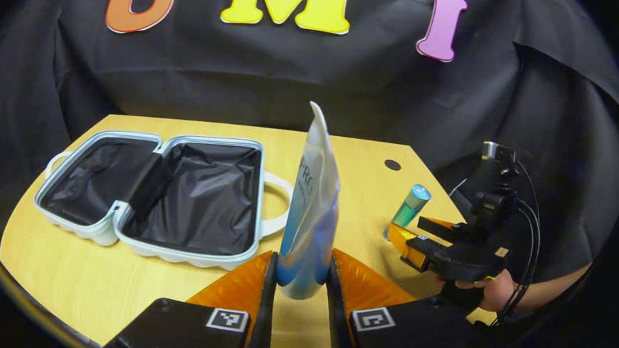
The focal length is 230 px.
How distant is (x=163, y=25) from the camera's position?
40.6 cm

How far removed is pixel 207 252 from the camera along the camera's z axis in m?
0.275

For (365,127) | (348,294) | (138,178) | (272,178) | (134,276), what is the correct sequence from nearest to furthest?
1. (348,294)
2. (134,276)
3. (138,178)
4. (272,178)
5. (365,127)

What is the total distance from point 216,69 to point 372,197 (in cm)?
55.9

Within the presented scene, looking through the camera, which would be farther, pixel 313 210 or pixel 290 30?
pixel 290 30

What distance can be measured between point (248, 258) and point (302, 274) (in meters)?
0.196

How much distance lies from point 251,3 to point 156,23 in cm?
29.2

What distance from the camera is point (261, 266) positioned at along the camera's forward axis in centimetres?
12.0

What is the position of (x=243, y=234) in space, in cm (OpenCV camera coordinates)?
(-10.8, 11.4, 35.2)

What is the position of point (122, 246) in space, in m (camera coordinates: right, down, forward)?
(-0.305, 0.144, 0.261)

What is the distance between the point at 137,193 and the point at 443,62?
0.868 metres

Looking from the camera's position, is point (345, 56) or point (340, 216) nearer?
point (340, 216)

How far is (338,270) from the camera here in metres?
0.115

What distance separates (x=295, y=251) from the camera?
0.105 meters

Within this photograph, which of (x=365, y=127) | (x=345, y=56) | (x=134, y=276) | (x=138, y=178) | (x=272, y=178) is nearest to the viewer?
(x=134, y=276)

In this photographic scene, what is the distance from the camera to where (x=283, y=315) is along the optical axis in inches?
10.03

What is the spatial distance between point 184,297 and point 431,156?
856 mm

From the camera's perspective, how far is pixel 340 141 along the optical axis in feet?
2.253

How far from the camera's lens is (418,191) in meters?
0.339

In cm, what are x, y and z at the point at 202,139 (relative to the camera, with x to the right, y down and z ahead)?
(-23.6, -8.4, 45.7)

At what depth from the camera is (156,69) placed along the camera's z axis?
0.492 meters

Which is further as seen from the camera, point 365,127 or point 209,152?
point 365,127

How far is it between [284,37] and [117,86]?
58.1cm
